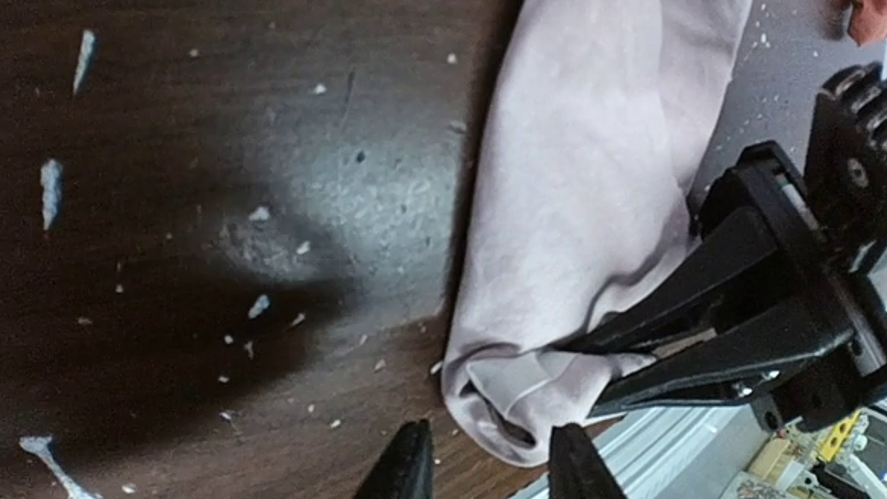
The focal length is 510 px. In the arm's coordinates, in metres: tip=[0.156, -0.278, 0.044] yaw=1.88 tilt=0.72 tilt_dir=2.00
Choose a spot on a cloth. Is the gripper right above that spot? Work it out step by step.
Cloth: at (615, 75)
Going straight down, the gripper lands at: (392, 352)
Offset right in the image ≈ 0.065 m
Offset up in the image ≈ 0.062 m
Image right, in the arm's axes = (cos(yaw), sin(yaw)) = (cos(1.88), sin(1.88)) = (-0.304, 0.953)
Image up, in the arm's axes = (-sin(yaw), cos(yaw)) = (-0.953, -0.304)
Move = offset right * image right + offset up * image up = 0.065 * (-0.304, 0.953) + 0.062 * (-0.953, -0.304) = (-0.079, 0.043) m
New position = tip + move = (0.156, -0.278) + (-0.079, 0.043) = (0.077, -0.235) m
Distance to move = sqrt((-0.079)^2 + 0.043^2) = 0.090 m
Lined up (within 0.02 m)? 0.090 >= 0.02, so no
